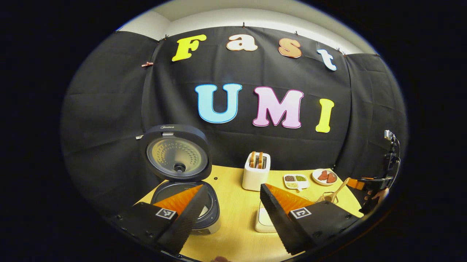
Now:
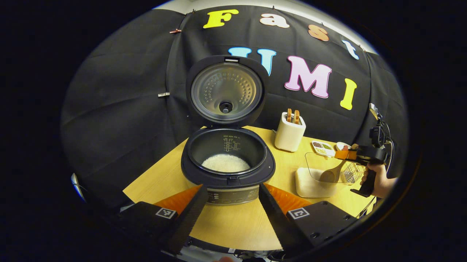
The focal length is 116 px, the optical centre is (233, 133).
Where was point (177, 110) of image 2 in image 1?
hidden
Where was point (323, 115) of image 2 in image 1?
[297, 145]
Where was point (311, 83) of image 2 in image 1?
[280, 115]
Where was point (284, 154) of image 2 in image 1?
[251, 194]
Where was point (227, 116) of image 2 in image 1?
[184, 173]
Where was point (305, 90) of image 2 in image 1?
[275, 124]
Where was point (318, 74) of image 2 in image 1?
[288, 102]
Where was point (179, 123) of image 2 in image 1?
hidden
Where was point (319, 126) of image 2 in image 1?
[293, 157]
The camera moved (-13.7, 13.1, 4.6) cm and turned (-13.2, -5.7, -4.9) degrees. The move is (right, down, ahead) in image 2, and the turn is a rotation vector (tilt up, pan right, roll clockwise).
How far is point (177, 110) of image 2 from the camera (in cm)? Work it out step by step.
Match in image 1: hidden, so can't triangulate
Depth by eye ≈ 92.2 cm
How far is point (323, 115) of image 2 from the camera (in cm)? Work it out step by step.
Match in image 1: (297, 145)
Lens distortion: too large to triangulate
Depth by eye ≈ 67.9 cm
